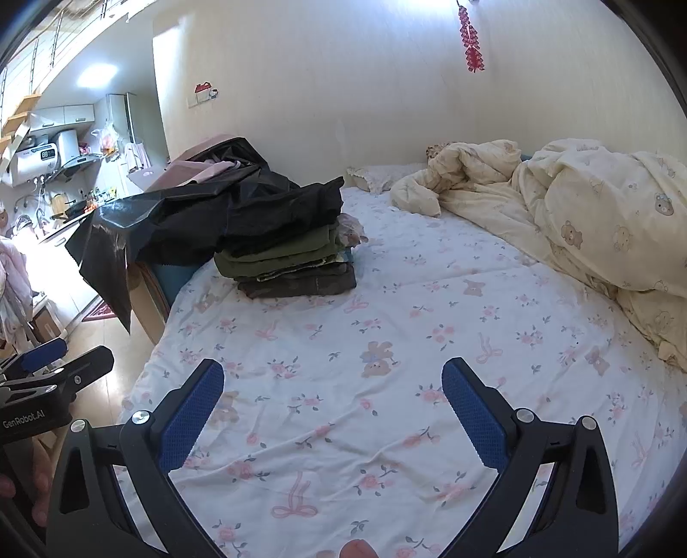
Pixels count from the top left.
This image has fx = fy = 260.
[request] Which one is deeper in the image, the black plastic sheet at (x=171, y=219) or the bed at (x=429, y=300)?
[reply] the black plastic sheet
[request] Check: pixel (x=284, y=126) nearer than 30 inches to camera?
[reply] no
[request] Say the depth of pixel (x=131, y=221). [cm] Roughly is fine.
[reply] 51 centimeters
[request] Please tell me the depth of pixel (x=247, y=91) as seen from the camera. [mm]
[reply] 1241 millimeters
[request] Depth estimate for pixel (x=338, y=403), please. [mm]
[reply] 334 millimeters
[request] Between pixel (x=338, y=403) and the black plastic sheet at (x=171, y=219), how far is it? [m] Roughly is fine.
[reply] 0.60 meters
